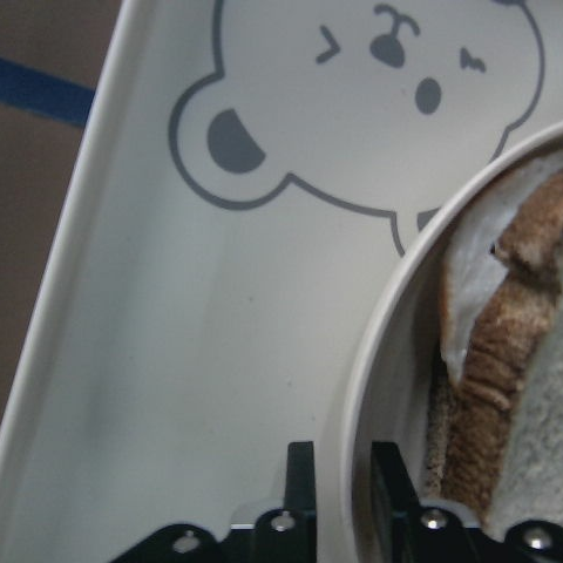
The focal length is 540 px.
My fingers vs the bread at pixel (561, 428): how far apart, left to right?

5.6cm right

